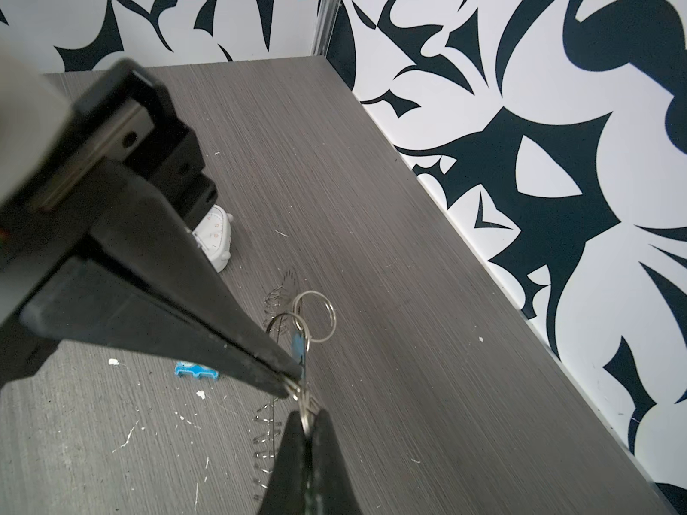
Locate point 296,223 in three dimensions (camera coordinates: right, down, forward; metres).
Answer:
(-0.083, -0.053, 0.475)

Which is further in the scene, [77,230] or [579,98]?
[579,98]

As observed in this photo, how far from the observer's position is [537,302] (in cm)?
55.7

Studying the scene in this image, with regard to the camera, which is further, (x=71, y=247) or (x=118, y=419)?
(x=118, y=419)

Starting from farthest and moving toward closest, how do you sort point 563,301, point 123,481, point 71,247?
point 563,301 → point 123,481 → point 71,247

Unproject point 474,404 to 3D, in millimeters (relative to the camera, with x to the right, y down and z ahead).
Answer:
(182, 197, 433)

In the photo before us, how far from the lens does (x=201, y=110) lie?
52.5 cm

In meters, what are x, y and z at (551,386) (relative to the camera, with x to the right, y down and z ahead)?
(0.324, 0.191, 0.497)

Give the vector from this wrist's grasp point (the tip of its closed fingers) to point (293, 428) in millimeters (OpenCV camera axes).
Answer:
(-2, -6, -12)

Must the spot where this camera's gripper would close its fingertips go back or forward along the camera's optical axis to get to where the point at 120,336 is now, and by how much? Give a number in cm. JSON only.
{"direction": "back", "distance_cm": 2.1}

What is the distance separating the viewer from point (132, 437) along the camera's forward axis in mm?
273

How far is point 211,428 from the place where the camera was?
0.30 metres

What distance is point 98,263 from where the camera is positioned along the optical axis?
2.78 inches

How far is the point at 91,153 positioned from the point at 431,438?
440 millimetres

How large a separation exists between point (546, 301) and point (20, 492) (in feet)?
2.40

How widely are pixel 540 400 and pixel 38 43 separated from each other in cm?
102.7

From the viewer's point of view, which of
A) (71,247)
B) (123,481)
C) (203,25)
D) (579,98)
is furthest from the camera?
(203,25)

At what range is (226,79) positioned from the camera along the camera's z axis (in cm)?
59.3

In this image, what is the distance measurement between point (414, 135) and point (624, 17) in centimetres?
32.0

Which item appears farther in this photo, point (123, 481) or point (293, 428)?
point (123, 481)

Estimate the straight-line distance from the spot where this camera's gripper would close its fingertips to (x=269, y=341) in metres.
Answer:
0.03

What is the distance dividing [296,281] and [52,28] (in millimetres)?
623

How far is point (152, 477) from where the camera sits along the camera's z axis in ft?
0.87

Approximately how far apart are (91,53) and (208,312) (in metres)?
0.75

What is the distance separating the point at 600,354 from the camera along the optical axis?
509mm

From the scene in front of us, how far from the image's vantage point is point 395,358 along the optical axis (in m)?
0.42

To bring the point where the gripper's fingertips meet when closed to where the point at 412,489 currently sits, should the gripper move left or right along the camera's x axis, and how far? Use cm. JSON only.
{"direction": "right", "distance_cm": 9.2}
